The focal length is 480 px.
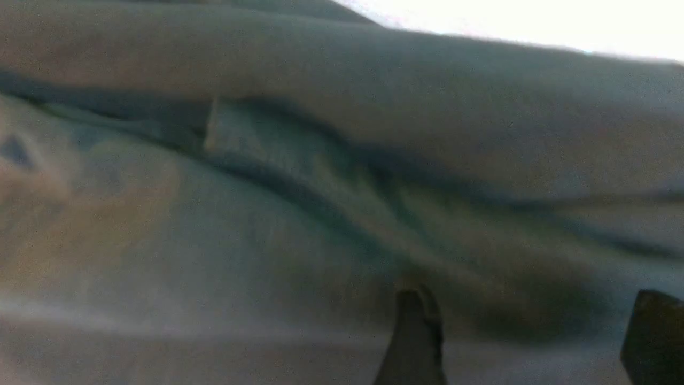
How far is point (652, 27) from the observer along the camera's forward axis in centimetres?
14.2

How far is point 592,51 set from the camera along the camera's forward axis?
14.7cm

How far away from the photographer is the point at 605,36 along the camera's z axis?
14.5 cm
